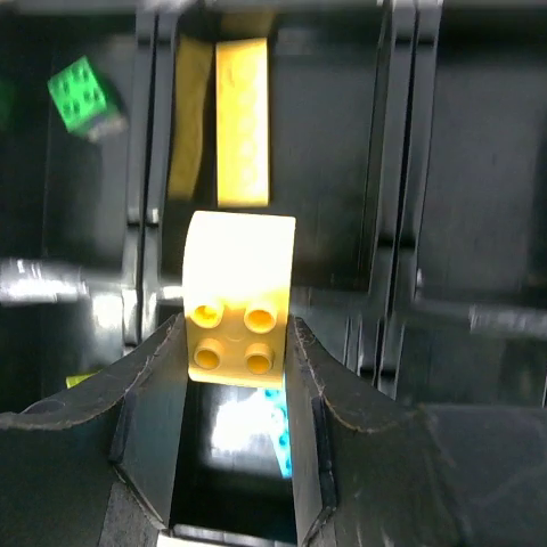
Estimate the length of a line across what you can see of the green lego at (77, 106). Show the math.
Actual size ≈ 3.3 cm
Edges: (61, 117), (104, 91)
Size in pixels = √((104 − 61)² + (117 − 91)²) = 50 px
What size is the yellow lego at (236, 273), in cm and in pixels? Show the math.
Actual size ≈ 5.7 cm
Edges: (227, 383), (242, 214)
Size in pixels = √((242 − 227)² + (383 − 214)²) = 170 px
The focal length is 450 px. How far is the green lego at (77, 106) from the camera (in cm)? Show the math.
Distance = focal length × actual size / size in pixels = 450 × 3.3 / 50 = 29.7 cm
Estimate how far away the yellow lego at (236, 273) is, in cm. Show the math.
Distance = focal length × actual size / size in pixels = 450 × 5.7 / 170 = 15.1 cm
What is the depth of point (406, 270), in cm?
20.2
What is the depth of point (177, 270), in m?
0.230
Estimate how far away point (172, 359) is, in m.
0.118
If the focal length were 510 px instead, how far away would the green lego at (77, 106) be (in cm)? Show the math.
Distance = focal length × actual size / size in pixels = 510 × 3.3 / 50 = 33.7 cm
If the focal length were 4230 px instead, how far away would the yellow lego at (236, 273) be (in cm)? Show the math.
Distance = focal length × actual size / size in pixels = 4230 × 5.7 / 170 = 141.8 cm
